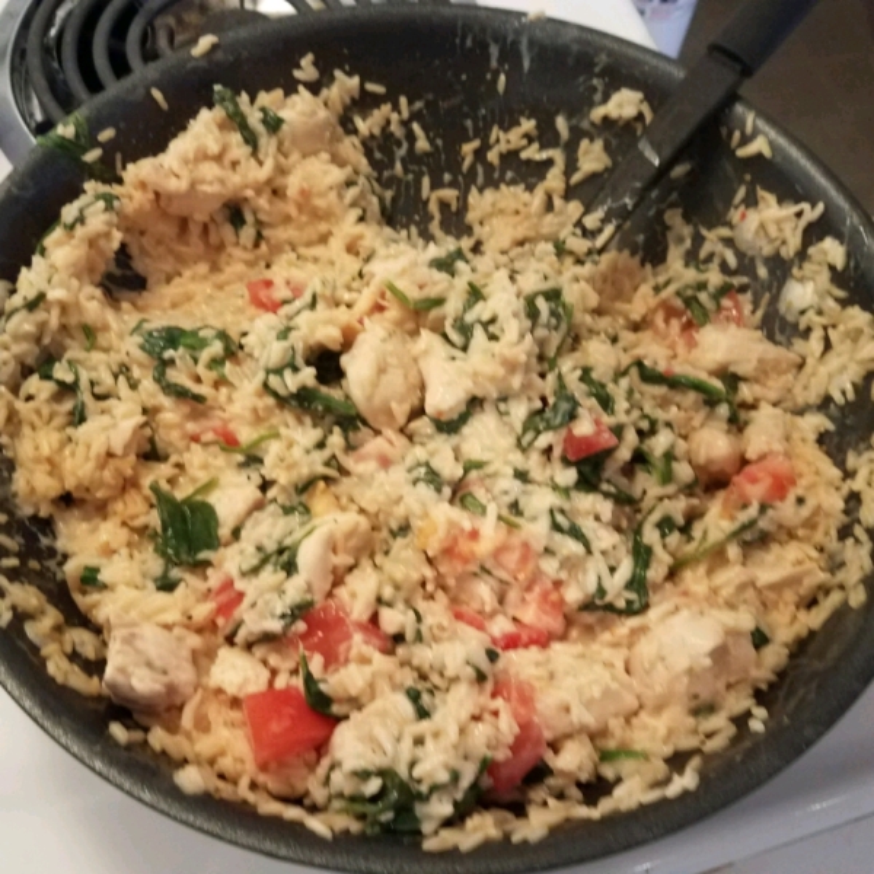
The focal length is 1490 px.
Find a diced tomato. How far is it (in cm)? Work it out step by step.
Location: (522, 740)
Endpoints: (513, 788), (522, 680)
Span in the image = √((522 - 513)² + (788 - 680)²) = 108 px
Physical span ≈ 3.0 cm
Depth = focal length × physical span / span in the image = 1490 × 3.0 / 108 = 41.4 cm
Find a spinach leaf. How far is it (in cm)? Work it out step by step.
Location: (689, 385)
Endpoints: (630, 364), (736, 407)
Span in the image = √((736 - 630)² + (407 - 364)²) = 114 px
Physical span ≈ 3.7 cm
Depth = focal length × physical span / span in the image = 1490 × 3.7 / 114 = 48.4 cm
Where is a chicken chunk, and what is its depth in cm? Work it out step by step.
Location: (689, 660)
Endpoints: (630, 673), (752, 647)
Span in the image = √((752 - 630)² + (673 - 647)²) = 125 px
Physical span ≈ 3.5 cm
Depth = focal length × physical span / span in the image = 1490 × 3.5 / 125 = 41.7 cm
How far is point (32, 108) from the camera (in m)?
0.492
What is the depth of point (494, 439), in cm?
46.7
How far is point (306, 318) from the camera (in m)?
0.477
